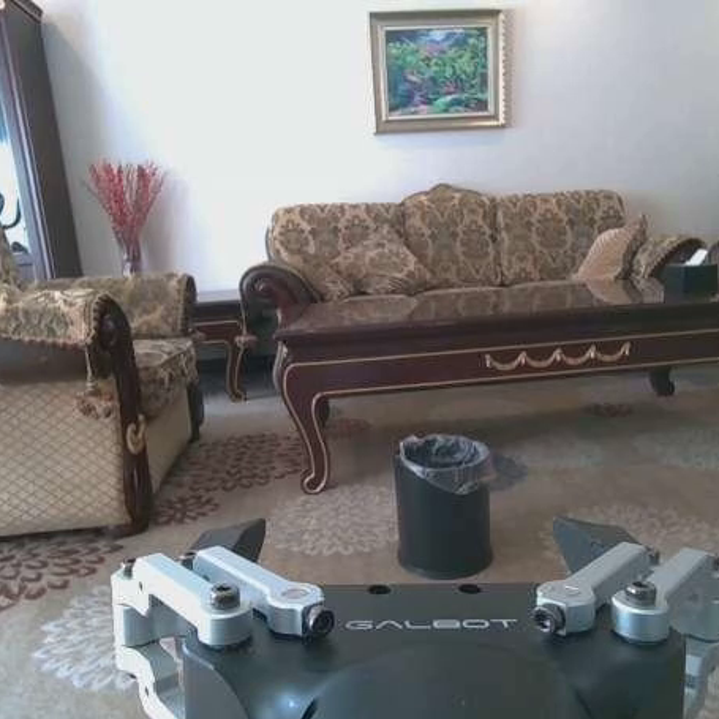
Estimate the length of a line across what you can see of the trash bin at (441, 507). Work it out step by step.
Real span ≈ 20.3 cm
Endpoints: (397, 507), (487, 507)
Apparent span = 487 - 397 = 90 px
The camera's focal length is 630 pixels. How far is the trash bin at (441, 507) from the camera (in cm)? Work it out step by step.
Distance from the camera = focal length × real span / apparent span = 630 × 20.3 / 90 = 142.1 cm
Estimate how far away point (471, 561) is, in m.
1.39
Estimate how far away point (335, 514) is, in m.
1.76
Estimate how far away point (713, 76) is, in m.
3.78
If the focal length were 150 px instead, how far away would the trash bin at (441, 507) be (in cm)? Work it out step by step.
Distance from the camera = focal length × real span / apparent span = 150 × 20.3 / 90 = 33.8 cm
